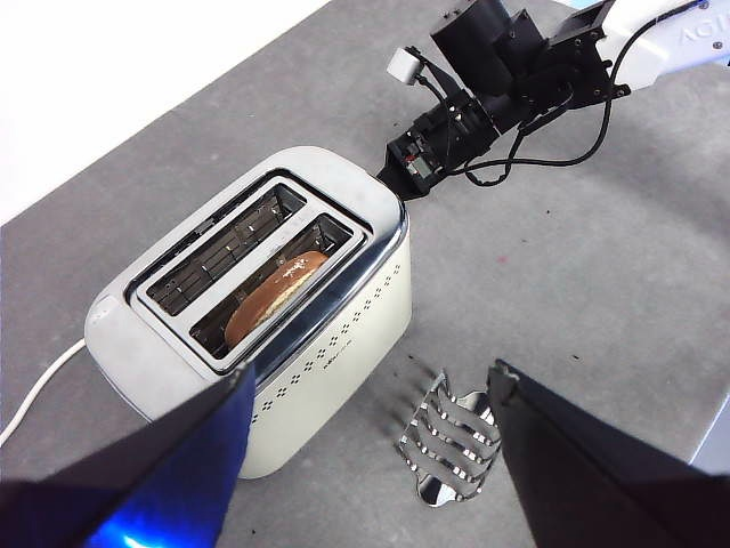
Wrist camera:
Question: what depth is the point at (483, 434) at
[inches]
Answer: About 19.3 inches.

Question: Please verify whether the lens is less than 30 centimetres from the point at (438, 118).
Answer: No.

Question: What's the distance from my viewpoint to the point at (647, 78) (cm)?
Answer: About 42.0 centimetres.

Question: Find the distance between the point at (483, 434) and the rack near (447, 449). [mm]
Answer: About 36 millimetres.

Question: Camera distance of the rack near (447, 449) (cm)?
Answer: About 48.6 centimetres.

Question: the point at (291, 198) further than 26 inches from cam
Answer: No.

